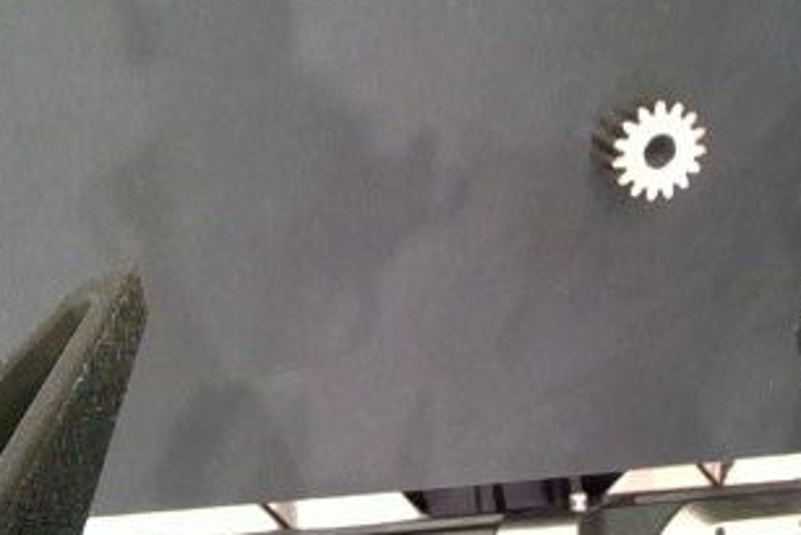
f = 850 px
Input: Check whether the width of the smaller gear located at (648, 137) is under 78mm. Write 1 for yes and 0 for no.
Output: 1
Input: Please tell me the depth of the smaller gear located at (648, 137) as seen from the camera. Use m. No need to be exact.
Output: Maybe 0.36m.
